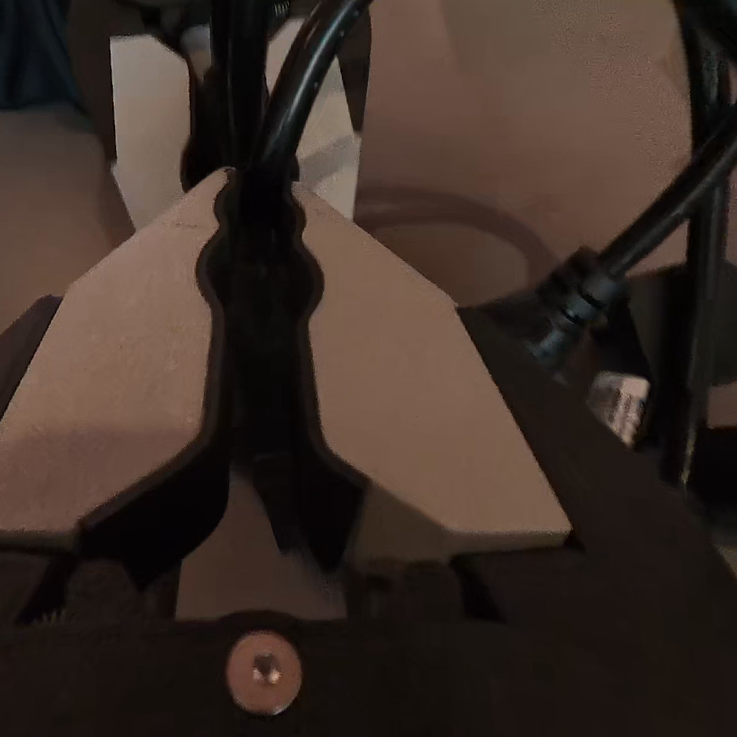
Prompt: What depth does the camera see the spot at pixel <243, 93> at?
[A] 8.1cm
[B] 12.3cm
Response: B

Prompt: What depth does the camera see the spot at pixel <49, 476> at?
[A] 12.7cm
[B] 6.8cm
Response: B

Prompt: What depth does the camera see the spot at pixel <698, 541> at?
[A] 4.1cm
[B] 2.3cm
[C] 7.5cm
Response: C

